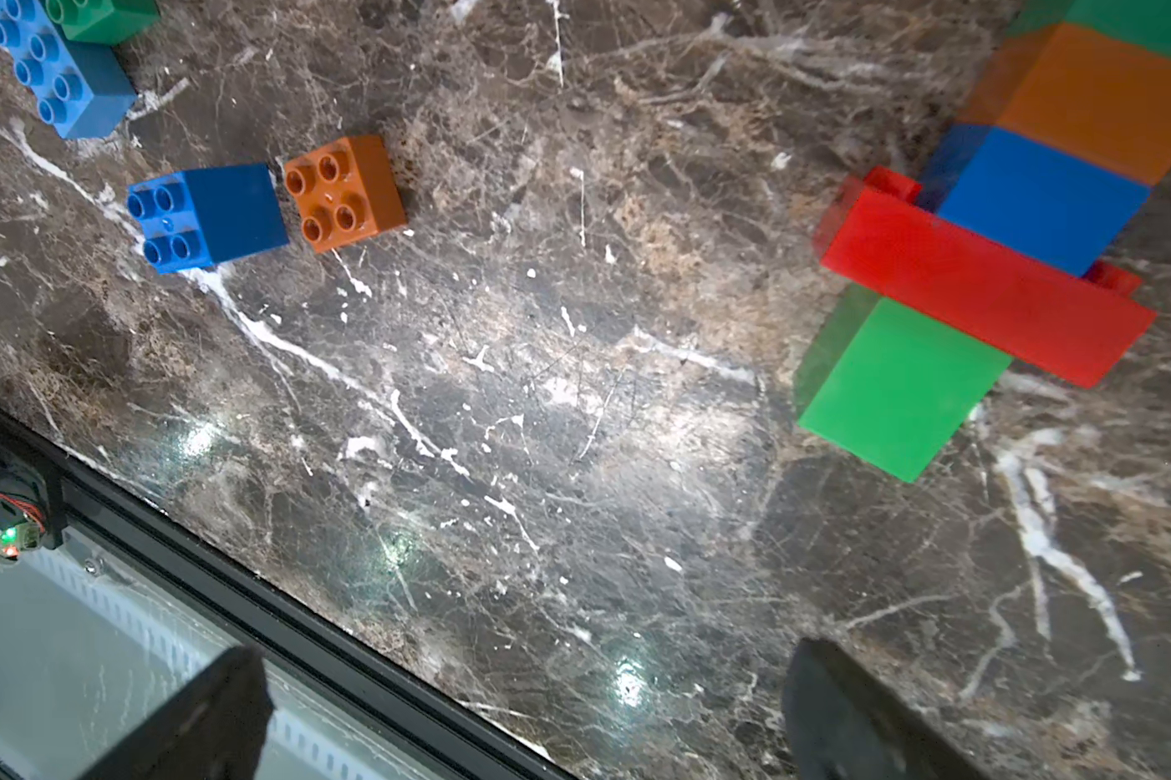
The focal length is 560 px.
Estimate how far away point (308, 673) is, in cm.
34.5
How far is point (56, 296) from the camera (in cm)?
31.3
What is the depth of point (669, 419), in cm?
20.3
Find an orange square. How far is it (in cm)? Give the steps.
Pixel: (339, 180)
Opposite edges: (298, 207), (391, 175)
Size in pixels = √((391 - 298)² + (207 - 175)²) = 98 px
Real size ≈ 3.6 cm
Depth = focal length · real size / size in pixels = 560 · 3.6 / 98 = 20.6 cm
